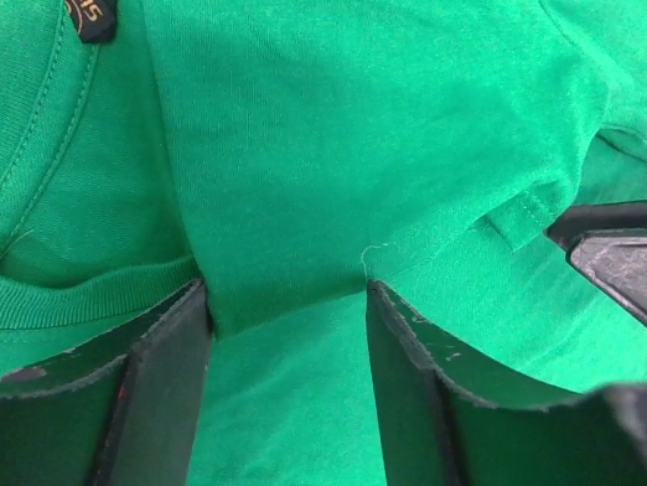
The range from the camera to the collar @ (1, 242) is 12.5 cm.
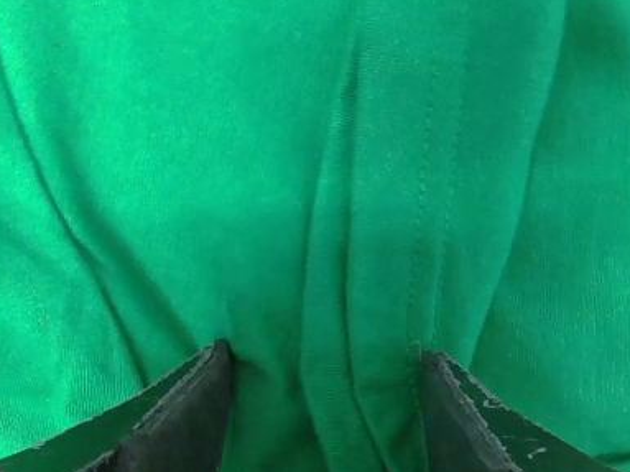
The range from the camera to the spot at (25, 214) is 14.7 cm.
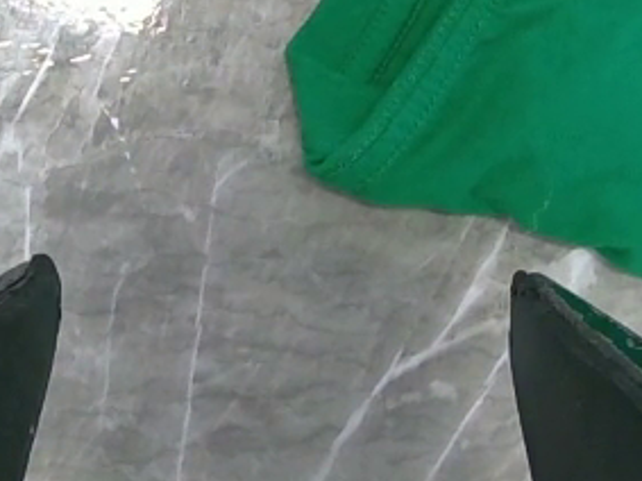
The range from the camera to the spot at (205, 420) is 24.8 cm.
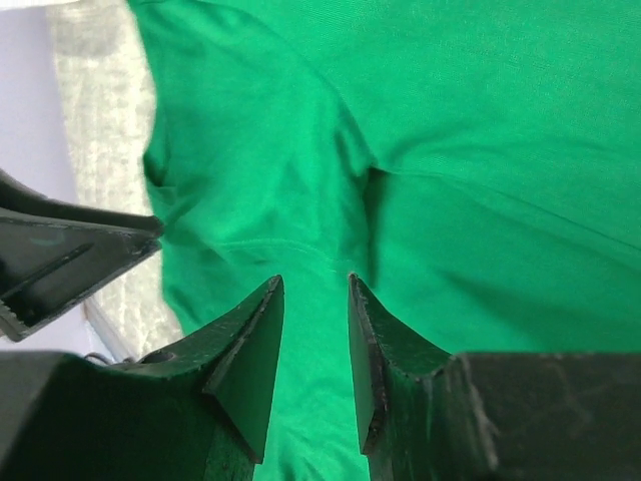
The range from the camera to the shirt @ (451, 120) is 13.2 cm.
